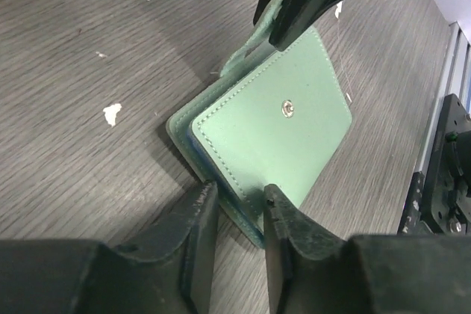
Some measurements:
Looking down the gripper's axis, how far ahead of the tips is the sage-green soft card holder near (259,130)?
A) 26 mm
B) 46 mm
A
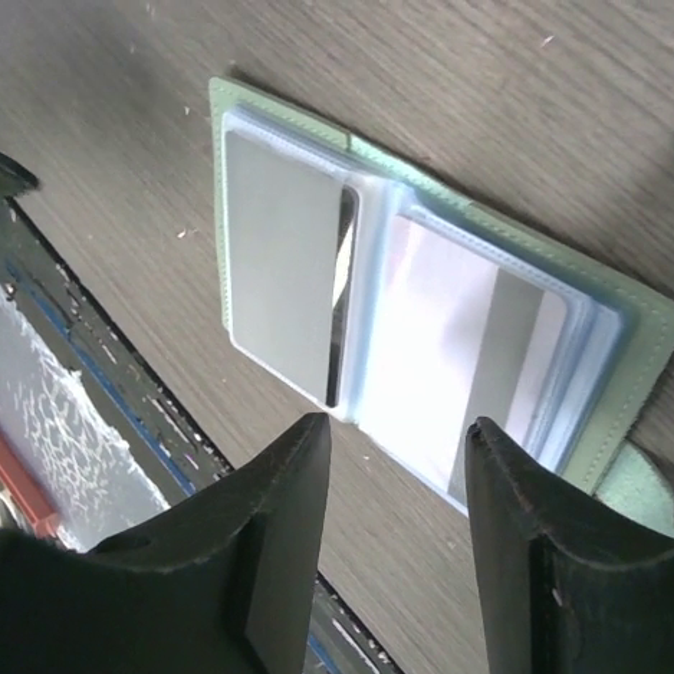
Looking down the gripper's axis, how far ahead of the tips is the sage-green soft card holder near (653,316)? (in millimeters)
12 mm
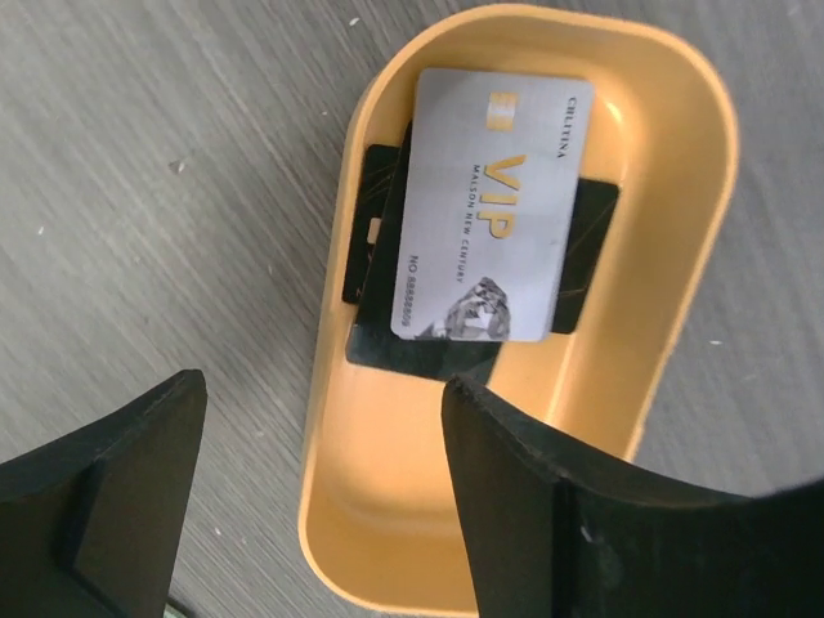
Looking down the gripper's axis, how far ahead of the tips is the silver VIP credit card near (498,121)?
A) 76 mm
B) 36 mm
A
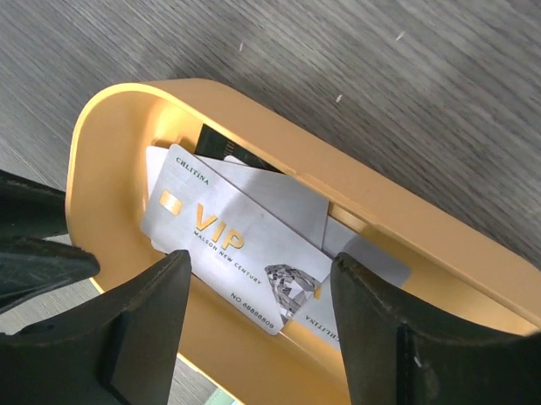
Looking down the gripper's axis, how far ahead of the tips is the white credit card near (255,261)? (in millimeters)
7 mm
